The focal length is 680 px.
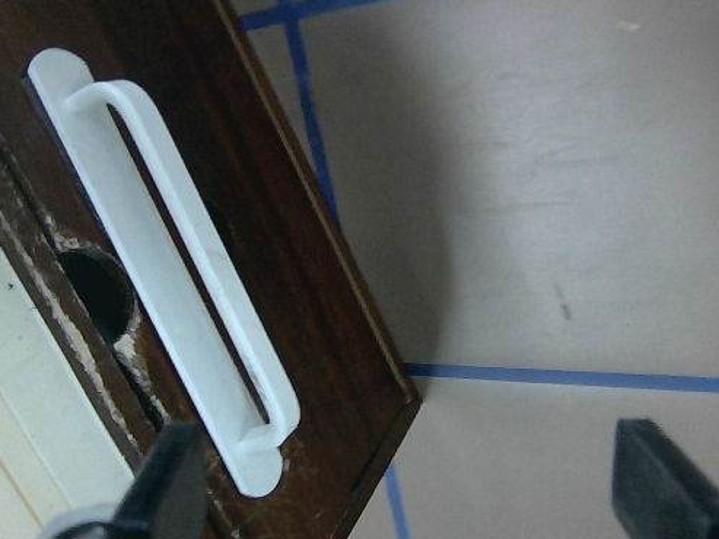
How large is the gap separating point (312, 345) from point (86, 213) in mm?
149

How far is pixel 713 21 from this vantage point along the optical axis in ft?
1.019

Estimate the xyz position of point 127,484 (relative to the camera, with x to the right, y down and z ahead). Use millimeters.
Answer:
(-89, 83, 262)

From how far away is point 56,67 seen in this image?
0.269 meters

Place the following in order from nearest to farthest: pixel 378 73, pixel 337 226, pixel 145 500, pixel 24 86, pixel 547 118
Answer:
pixel 145 500 < pixel 24 86 < pixel 547 118 < pixel 378 73 < pixel 337 226

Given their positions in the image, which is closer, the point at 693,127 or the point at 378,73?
the point at 693,127

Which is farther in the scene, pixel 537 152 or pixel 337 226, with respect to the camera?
pixel 337 226

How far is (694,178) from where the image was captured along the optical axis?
34.1 cm

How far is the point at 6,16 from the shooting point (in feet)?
0.864

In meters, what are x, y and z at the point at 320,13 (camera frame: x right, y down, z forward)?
(-0.022, -0.144, 0.382)

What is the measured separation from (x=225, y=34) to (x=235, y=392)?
0.691ft

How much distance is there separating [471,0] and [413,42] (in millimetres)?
38

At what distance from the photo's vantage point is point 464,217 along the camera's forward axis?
15.68 inches

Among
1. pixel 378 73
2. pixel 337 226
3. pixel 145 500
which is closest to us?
pixel 145 500

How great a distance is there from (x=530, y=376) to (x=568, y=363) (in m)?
0.025

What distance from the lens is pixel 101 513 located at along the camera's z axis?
115 mm

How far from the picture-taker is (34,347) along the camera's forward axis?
0.245 m

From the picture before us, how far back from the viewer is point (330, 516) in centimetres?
34.8

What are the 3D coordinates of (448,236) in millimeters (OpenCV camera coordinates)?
(53, -20, 407)

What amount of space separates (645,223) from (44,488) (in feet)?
0.999

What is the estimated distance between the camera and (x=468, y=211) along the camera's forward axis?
1.298ft

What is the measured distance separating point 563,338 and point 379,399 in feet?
0.380

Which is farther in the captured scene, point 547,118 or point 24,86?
point 547,118
